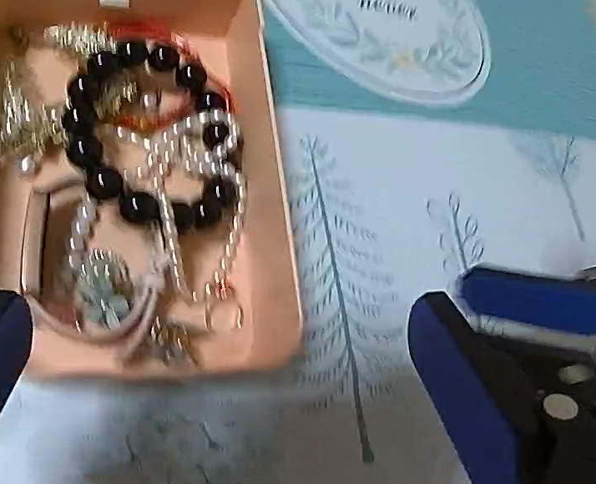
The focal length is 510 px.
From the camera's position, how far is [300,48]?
0.286m

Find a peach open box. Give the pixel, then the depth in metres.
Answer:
(276,178), 0.198 metres

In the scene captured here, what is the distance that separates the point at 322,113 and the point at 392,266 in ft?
0.298

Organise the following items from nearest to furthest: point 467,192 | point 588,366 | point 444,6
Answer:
point 588,366 < point 467,192 < point 444,6

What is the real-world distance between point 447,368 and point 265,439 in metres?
0.130

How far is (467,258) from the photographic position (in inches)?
11.24

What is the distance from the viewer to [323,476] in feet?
0.695

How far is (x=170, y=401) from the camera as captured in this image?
19.7 cm

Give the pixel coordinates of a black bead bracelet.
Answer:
(134, 137)

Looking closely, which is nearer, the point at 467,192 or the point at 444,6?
the point at 467,192

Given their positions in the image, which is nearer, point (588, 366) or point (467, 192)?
point (588, 366)

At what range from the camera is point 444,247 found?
11.05 inches

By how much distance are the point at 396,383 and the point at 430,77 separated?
199mm

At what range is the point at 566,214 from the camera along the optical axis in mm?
341

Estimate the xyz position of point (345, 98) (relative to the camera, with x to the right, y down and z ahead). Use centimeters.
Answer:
(2.8, -8.1, 28.7)

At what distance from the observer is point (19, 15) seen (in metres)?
0.203

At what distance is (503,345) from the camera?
0.446ft

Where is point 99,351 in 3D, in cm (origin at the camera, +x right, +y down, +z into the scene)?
(-7.6, 4.5, 18.9)

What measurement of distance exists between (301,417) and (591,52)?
19.01 inches
